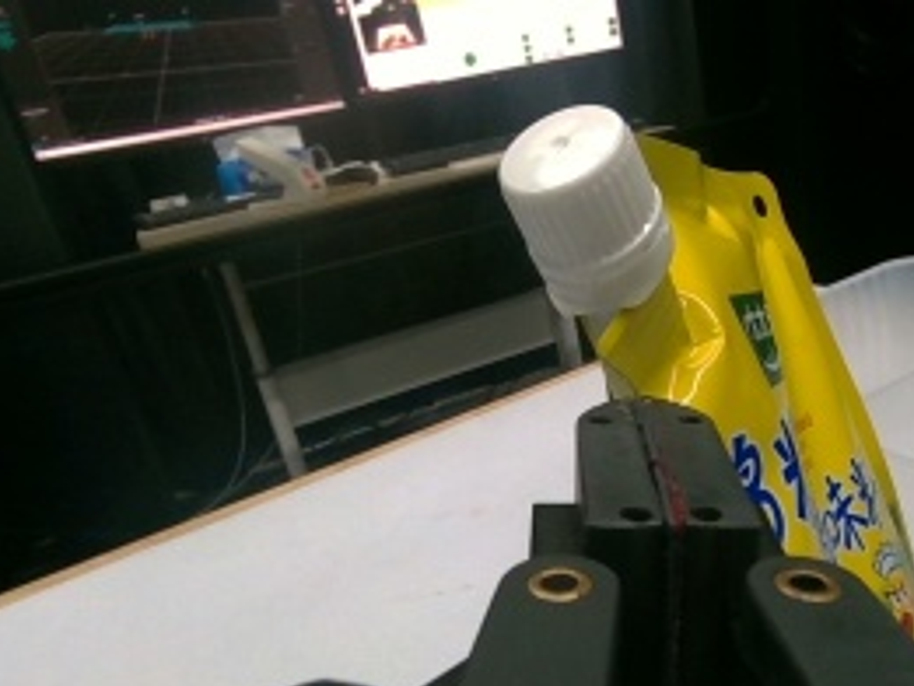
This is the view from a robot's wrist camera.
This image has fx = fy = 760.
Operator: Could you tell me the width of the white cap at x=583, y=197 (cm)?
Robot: 2.4 centimeters.
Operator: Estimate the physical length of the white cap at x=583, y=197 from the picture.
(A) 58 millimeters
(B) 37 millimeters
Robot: (B) 37 millimeters
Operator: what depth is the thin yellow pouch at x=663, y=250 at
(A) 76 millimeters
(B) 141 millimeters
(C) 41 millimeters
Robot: (B) 141 millimeters
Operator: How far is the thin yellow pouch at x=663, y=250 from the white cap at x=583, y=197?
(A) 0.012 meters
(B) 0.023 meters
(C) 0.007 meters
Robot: (B) 0.023 meters
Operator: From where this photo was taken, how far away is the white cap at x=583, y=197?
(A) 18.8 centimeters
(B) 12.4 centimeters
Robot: (B) 12.4 centimeters
